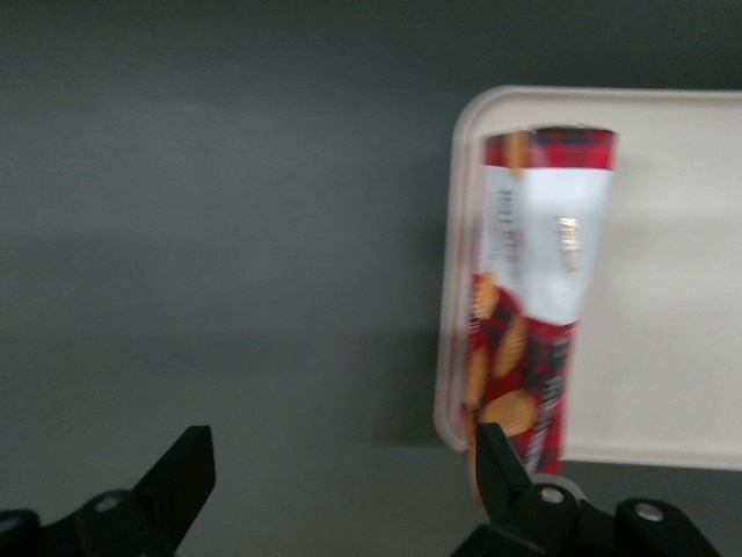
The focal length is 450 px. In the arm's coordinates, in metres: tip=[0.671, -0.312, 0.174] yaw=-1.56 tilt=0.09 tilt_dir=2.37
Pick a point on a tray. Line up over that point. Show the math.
Tray: at (655, 374)
Going straight down, the gripper lands at: (370, 303)
Gap right in the picture ≈ 0.208 m
Gap up in the picture ≈ -0.053 m
Picture right, in the arm's axes = (cos(yaw), sin(yaw)) = (cos(-1.56), sin(-1.56)) = (0.011, -1.000)
Picture up, in the arm's axes = (-sin(yaw), cos(yaw)) = (1.000, 0.011)
Move = gap right × picture right + gap up × picture up = 0.208 × (0.011, -1.000) + (-0.053) × (1.000, 0.011) = (-0.051, -0.209) m
Goal = tip + move = (0.671, -0.312) + (-0.051, -0.209) = (0.620, -0.521) m
Distance to move = √((-0.051)² + (-0.209)²) = 0.215 m
Lined up before moving (within 0.02 m)? 0.215 ≥ 0.02, so no
